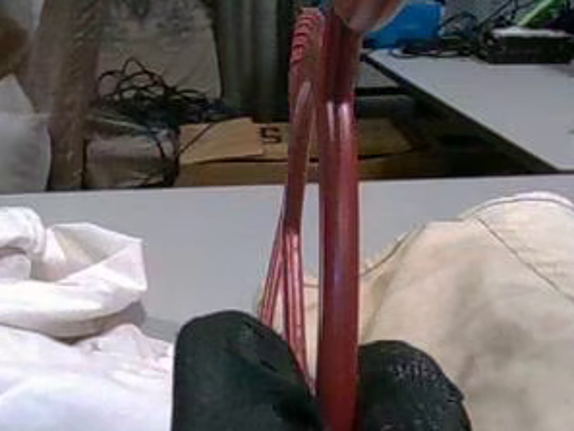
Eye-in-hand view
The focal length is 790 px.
- Which is at less depth: point (555, 145) or point (258, 366)?
= point (258, 366)
- Which is at less depth: point (503, 118) or point (70, 142)?
= point (503, 118)
- Which is at less depth: point (573, 414) or point (103, 372)?
= point (573, 414)
- At what distance from the camera does point (0, 236) appear (millimeters)?
= 385
- Using depth, how far is point (70, 142) from point (0, 236) (millimeters)?
= 1019
